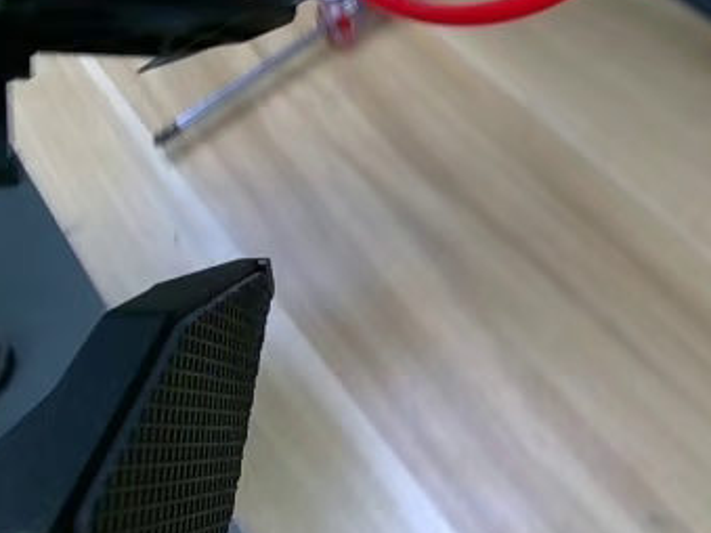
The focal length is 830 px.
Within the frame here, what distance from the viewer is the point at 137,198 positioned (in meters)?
0.374

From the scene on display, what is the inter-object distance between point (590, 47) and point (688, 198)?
0.313 feet

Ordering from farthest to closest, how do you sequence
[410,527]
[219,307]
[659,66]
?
[659,66]
[410,527]
[219,307]

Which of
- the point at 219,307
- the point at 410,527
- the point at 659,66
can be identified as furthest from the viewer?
the point at 659,66

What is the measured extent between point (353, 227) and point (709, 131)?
6.21 inches

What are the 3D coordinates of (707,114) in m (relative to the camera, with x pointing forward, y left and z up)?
(0.341, -0.153, 0.066)

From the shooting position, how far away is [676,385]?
0.283m

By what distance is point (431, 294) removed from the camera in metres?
0.320

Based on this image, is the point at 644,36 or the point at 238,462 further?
the point at 644,36

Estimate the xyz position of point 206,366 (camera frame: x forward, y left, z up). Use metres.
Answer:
(0.084, 0.014, -0.010)

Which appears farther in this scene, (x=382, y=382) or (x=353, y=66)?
(x=353, y=66)

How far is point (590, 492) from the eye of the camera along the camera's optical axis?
0.888 ft

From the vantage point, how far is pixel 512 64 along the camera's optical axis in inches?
14.83

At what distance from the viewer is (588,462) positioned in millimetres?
276

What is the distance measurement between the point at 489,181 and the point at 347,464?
129mm

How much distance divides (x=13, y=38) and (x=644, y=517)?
233 millimetres

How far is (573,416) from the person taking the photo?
0.285m

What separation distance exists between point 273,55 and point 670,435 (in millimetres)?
253

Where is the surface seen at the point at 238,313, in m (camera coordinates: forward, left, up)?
(0.095, 0.013, -0.005)

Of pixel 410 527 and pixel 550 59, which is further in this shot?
pixel 550 59

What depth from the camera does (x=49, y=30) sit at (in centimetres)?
22.6

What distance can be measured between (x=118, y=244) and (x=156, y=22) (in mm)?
149

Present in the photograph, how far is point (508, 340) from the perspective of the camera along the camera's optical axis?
304 mm
